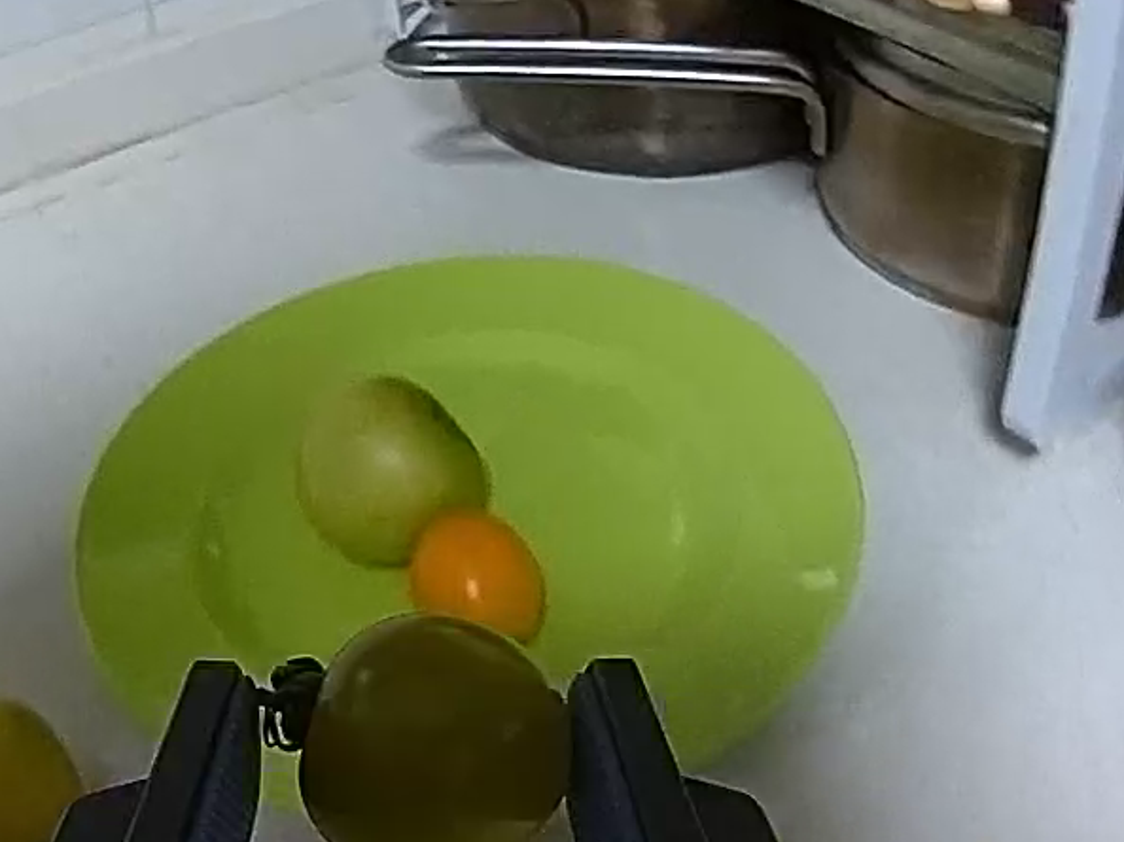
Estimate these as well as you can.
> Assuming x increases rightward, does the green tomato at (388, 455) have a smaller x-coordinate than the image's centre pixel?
yes
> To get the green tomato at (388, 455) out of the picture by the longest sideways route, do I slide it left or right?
right
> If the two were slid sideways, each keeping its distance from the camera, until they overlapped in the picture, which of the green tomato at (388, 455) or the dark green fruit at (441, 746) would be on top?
the dark green fruit
